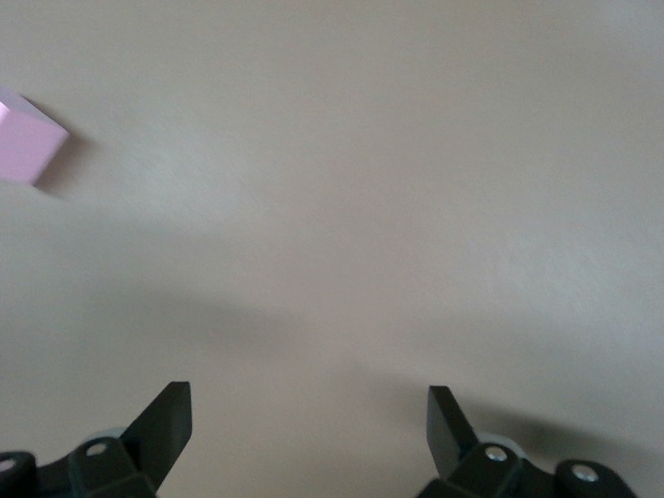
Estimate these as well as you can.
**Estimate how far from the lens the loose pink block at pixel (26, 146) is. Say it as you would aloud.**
Three hundred thirty-one millimetres

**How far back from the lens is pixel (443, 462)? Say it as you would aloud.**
One hundred twenty-nine millimetres

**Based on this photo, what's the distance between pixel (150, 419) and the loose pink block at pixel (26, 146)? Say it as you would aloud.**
Three hundred twenty-two millimetres

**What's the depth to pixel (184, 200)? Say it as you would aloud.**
Three hundred forty-nine millimetres

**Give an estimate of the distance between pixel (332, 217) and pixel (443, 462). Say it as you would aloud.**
Two hundred thirty-nine millimetres

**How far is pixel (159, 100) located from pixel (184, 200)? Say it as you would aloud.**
Ninety-two millimetres

